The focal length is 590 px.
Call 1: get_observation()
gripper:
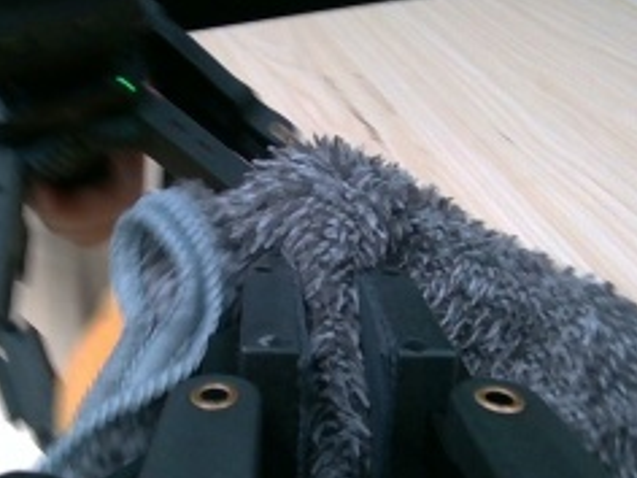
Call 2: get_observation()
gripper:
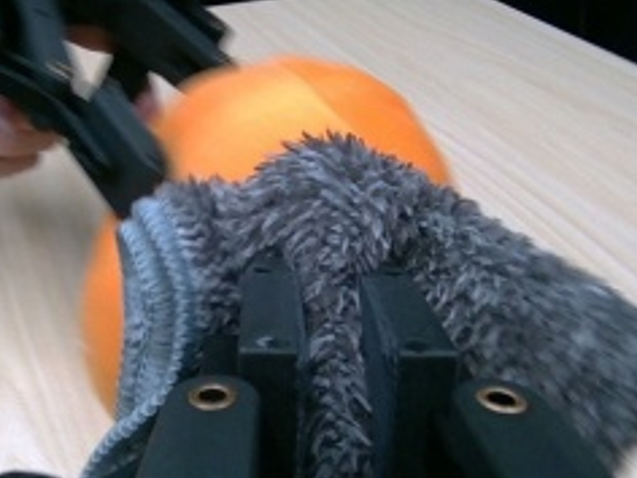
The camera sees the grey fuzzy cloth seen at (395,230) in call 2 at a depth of 10.9cm.
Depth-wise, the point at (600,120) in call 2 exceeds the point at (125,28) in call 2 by 23.6cm.
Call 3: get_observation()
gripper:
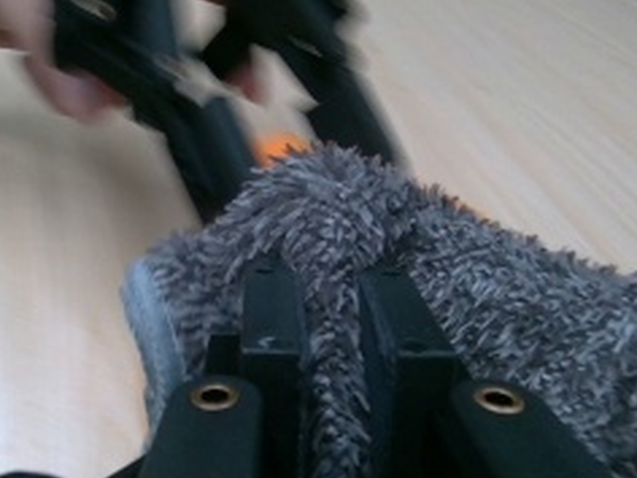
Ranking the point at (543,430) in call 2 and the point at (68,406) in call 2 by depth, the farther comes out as the point at (68,406) in call 2.
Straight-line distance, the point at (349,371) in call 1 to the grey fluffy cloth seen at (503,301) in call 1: 3.1cm.
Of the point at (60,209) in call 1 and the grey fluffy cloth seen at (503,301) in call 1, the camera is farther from the point at (60,209) in call 1.
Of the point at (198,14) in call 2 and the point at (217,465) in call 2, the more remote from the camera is the point at (198,14) in call 2.
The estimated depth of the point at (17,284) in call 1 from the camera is 14.4cm.
